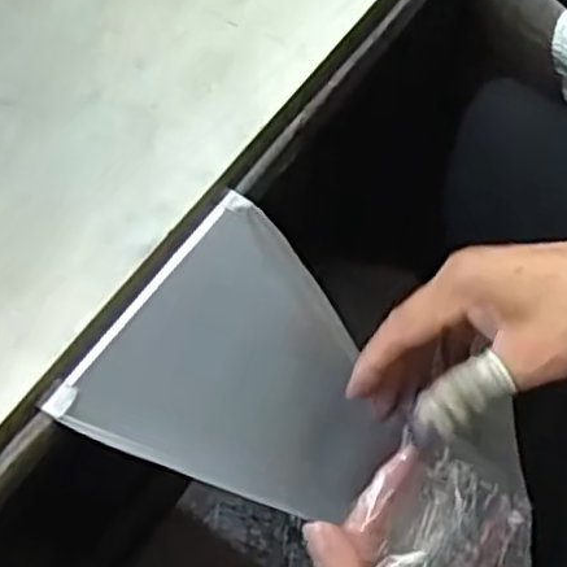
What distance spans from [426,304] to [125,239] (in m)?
0.135

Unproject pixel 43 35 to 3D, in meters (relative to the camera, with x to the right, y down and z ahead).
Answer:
(-0.120, -0.126, 0.423)

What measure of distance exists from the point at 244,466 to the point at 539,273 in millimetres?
160

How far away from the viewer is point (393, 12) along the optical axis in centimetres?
41.7

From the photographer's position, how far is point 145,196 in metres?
0.380

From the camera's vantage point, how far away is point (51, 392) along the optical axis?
1.196ft

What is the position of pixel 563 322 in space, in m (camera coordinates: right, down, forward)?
(0.116, 0.017, 0.328)

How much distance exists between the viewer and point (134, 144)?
393 millimetres

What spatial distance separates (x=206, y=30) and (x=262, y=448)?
206 mm

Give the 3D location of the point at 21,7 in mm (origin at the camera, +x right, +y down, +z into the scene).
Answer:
(-134, -144, 432)

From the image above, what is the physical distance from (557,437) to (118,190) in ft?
0.916

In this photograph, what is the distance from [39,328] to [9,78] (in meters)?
0.134

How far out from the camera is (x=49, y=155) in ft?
1.303

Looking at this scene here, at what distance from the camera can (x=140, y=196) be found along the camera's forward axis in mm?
381

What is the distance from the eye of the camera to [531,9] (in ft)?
1.817

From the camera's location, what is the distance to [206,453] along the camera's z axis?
386mm

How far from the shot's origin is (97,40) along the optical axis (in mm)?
416
